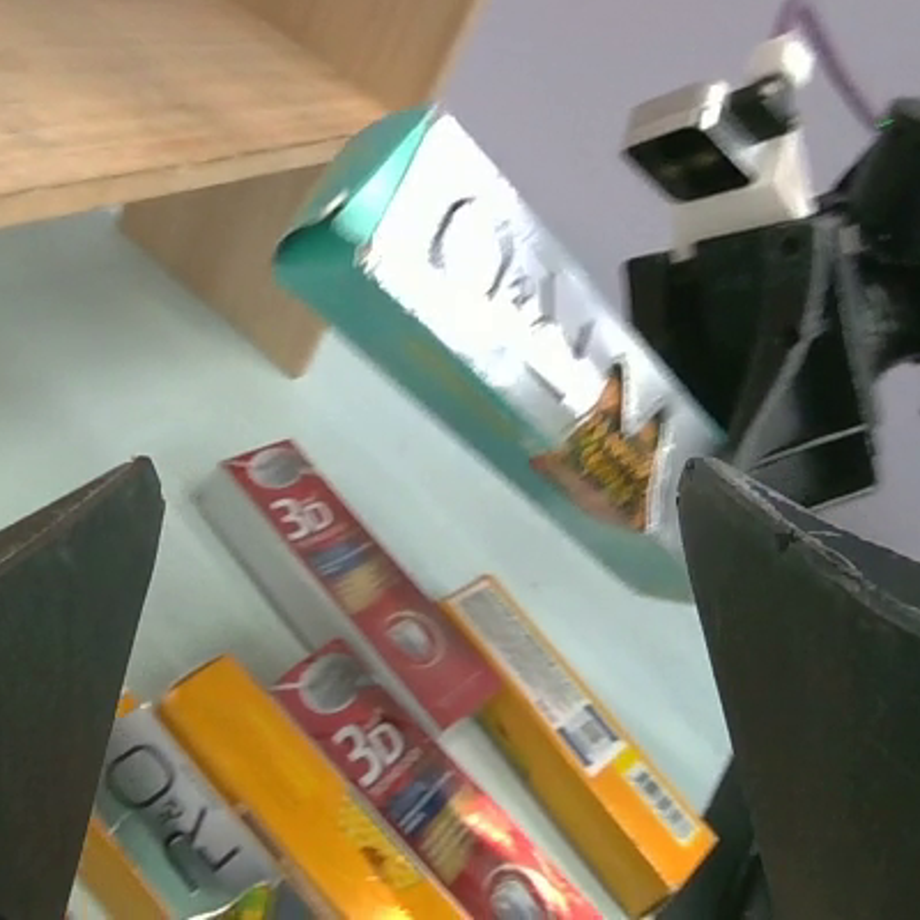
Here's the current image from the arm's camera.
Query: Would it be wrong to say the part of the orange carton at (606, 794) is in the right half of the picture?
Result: no
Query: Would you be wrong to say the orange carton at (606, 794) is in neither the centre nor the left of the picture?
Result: no
